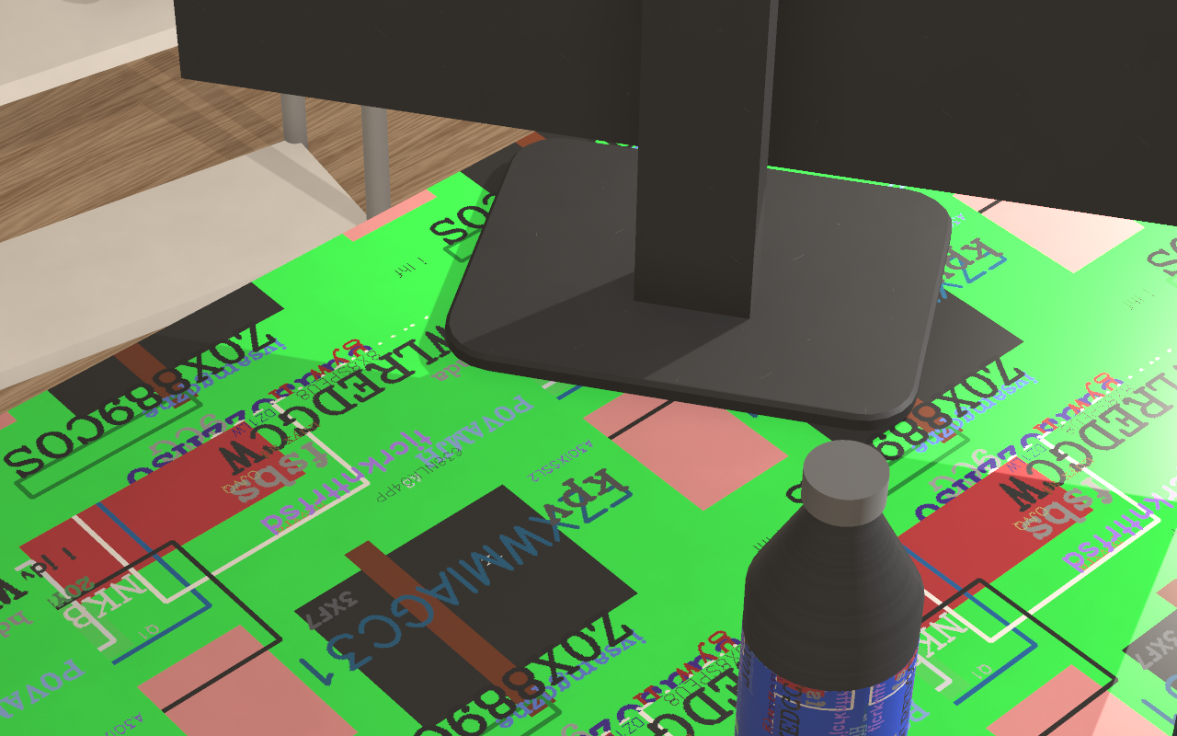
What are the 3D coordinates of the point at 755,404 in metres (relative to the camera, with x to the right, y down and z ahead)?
(0.075, 0.016, 1.311)

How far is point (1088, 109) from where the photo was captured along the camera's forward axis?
1265 mm

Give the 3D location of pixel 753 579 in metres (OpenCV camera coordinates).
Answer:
(0.059, 0.076, 1.045)

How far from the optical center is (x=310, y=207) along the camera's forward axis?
249.5 centimetres

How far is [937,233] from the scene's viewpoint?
1.400 metres

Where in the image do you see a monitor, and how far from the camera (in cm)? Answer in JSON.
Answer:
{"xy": [707, 144], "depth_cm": 129.0}

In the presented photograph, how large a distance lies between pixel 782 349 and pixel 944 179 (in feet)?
0.353

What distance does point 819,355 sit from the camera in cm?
133.3

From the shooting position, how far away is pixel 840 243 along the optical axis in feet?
4.571

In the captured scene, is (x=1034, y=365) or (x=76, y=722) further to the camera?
(x=1034, y=365)

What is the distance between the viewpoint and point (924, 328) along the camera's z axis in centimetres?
134.8

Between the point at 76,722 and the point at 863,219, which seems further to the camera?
the point at 863,219

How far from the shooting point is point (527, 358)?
1329mm

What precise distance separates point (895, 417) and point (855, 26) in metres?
0.177

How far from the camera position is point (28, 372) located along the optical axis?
2351mm

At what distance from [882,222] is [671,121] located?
6.43 inches

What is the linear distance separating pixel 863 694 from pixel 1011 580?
0.716 feet

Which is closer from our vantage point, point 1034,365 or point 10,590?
point 10,590
